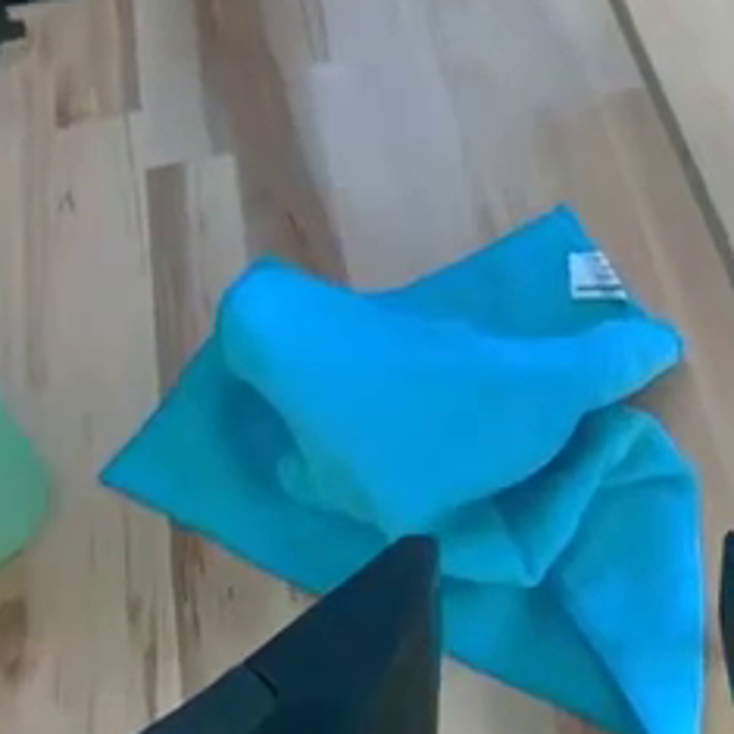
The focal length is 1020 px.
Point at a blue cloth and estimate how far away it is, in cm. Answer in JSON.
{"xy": [376, 416], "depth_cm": 36.3}
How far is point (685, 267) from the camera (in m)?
0.458
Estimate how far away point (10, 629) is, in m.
0.391
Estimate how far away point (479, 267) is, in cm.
45.9
